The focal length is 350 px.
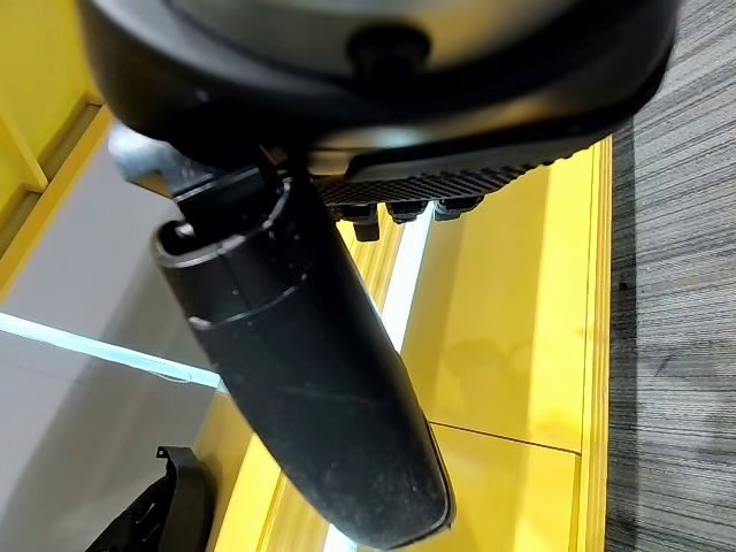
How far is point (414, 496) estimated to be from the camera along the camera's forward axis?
0.09m

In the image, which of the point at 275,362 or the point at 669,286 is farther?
the point at 669,286

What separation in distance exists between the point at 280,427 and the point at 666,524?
64.5 centimetres

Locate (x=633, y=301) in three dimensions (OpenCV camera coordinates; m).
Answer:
(0.452, 0.026, 0.587)

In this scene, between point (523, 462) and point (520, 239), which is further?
point (520, 239)

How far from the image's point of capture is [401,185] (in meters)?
0.08

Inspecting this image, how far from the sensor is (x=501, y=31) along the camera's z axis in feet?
0.17

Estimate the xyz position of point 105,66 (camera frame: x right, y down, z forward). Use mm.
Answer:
(-40, -33, 52)

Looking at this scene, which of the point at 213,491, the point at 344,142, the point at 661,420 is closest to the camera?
the point at 344,142

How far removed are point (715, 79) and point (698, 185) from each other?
0.22 metres

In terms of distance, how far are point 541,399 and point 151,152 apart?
0.55 metres

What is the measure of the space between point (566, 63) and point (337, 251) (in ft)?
0.16

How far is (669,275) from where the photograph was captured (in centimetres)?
56.1

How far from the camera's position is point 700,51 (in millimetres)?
652

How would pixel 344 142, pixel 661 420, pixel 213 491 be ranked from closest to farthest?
pixel 344 142, pixel 213 491, pixel 661 420

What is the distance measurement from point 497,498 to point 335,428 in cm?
53.2

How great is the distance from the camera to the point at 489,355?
58.5cm

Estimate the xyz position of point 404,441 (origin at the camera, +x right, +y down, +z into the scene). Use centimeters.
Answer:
(0.9, 3.6, 8.0)

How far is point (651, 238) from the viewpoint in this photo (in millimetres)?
599

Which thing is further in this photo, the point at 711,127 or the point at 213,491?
the point at 711,127

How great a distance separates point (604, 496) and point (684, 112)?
0.69 m

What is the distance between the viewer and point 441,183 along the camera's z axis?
7.6 cm

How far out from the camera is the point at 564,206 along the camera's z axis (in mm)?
587
